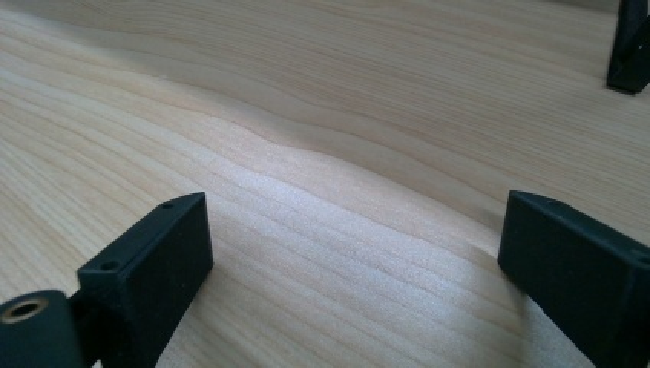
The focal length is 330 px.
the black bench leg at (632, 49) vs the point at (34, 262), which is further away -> The black bench leg at (632, 49).
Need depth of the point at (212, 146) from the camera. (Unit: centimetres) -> 11.8cm.
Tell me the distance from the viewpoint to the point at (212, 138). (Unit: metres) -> 0.120m.
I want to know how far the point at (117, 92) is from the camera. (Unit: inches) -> 5.3in.
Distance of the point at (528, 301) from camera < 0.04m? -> No.
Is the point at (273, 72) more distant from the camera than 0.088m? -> Yes.
